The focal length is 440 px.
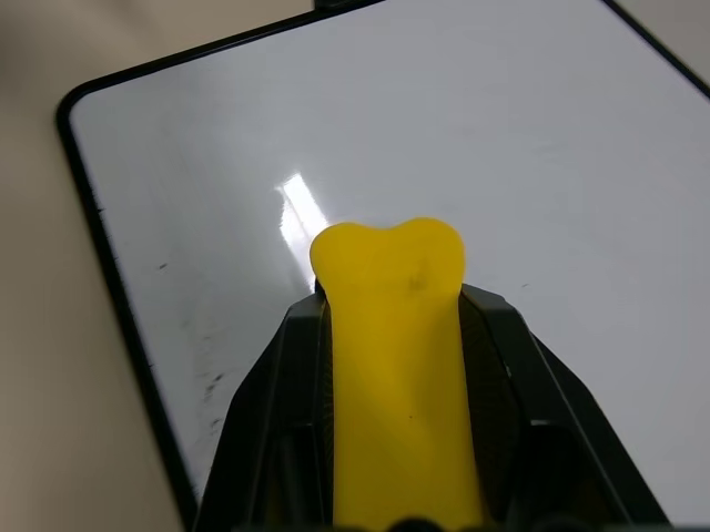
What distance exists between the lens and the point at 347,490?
7.6cm

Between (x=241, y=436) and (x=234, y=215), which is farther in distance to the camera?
(x=234, y=215)

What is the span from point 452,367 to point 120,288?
0.087 metres

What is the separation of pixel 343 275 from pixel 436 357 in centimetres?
2.7

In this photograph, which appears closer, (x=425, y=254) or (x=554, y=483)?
(x=554, y=483)

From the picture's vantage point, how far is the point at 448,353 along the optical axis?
0.087 metres

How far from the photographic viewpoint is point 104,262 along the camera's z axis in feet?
0.380

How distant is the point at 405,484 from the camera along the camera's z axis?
0.252ft

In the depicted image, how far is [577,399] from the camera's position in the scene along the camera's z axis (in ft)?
0.210

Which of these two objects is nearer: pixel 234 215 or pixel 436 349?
pixel 436 349

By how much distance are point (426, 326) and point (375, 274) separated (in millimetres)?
16

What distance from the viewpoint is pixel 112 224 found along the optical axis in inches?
4.79

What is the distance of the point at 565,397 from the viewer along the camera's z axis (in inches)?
2.52

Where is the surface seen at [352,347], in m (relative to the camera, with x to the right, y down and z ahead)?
(0.001, 0.017, 0.088)

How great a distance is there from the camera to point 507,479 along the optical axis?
0.065 meters

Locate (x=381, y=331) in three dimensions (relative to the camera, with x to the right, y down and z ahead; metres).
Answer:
(0.006, 0.014, 0.089)

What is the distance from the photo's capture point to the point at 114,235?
120mm

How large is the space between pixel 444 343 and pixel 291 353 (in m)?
0.033

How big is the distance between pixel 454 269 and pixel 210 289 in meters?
0.066

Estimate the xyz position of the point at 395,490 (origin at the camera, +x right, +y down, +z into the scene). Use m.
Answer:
(0.008, 0.040, 0.076)

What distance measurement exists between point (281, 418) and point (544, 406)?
0.123 ft

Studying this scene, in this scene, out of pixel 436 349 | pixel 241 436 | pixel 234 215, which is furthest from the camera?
pixel 234 215

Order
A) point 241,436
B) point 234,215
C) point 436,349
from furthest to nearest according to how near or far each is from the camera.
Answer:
1. point 234,215
2. point 436,349
3. point 241,436
